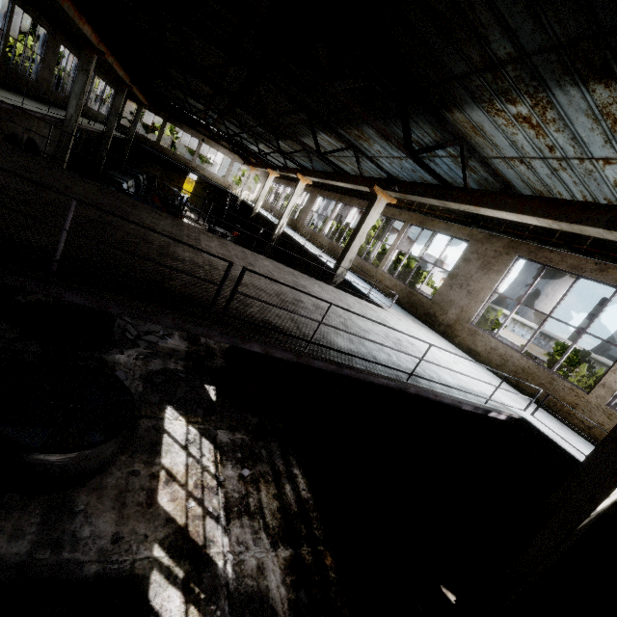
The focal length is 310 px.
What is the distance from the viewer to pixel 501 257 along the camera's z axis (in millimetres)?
10383

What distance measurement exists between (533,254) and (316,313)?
8096 mm

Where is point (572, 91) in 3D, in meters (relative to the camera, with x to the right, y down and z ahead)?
(4.74, -3.91, 5.54)

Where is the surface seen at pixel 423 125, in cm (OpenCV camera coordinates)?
(358, -567, 958)

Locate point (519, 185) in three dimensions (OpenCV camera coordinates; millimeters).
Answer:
(6748, -3938, 9883)

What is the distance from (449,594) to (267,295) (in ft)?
24.6

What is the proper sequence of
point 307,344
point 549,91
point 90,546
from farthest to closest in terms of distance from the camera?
point 549,91, point 90,546, point 307,344

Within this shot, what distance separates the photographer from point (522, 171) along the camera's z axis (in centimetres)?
898

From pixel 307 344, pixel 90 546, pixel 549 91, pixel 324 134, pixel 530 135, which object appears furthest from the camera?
pixel 324 134

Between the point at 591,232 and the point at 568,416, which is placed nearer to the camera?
the point at 591,232

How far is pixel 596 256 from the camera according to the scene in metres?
8.12

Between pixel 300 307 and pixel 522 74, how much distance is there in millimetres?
6040

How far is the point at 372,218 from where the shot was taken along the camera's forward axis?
12484 mm

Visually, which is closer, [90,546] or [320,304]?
[90,546]

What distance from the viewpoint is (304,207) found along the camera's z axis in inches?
1061

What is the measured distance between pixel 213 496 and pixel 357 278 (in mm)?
12227

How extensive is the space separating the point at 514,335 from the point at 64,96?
44.9 metres

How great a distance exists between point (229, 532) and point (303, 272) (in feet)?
61.3

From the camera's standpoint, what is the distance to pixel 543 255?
9.31 metres

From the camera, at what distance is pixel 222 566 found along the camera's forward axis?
16.4ft

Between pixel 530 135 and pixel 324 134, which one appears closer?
pixel 530 135

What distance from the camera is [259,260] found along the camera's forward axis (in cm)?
742

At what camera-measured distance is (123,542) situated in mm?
4648
